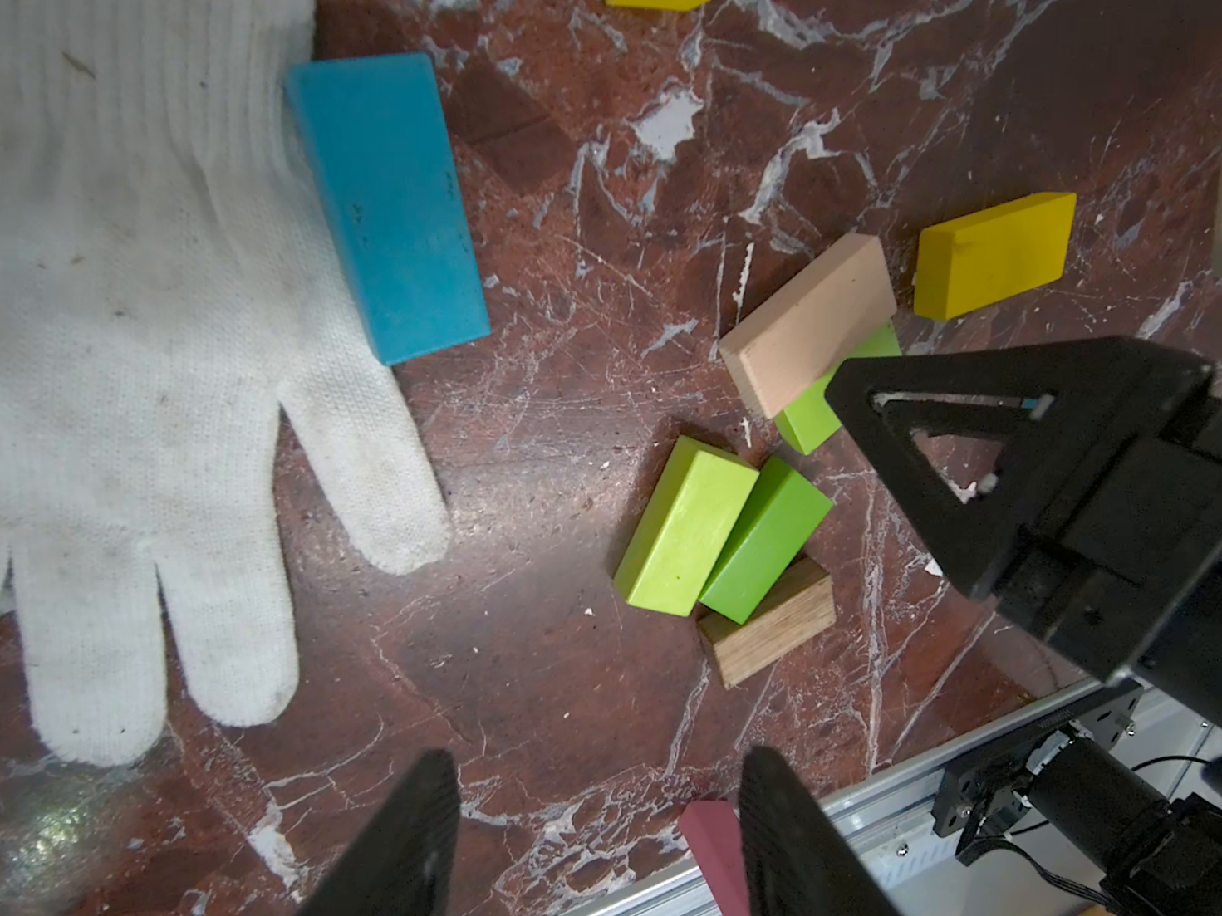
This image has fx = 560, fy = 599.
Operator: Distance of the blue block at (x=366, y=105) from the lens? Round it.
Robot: 5 inches
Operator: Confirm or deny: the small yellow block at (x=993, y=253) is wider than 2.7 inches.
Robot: nope
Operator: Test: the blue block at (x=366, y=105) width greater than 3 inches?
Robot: nope
